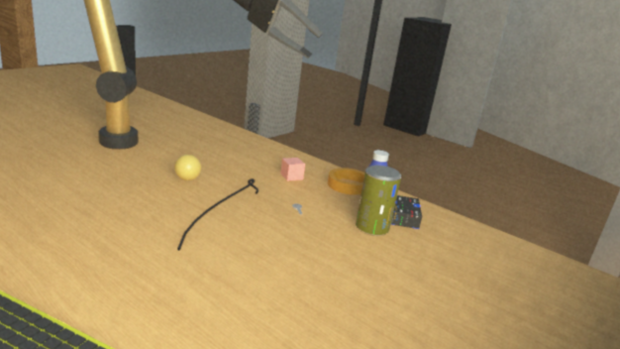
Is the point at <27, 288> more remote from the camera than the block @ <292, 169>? no
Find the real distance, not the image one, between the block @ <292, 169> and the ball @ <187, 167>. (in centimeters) 23.8
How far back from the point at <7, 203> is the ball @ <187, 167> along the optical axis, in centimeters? 16.2
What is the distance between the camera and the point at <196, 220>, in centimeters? 93.7
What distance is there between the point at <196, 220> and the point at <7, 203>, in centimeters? 35.2
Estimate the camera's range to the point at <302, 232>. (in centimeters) 95.8
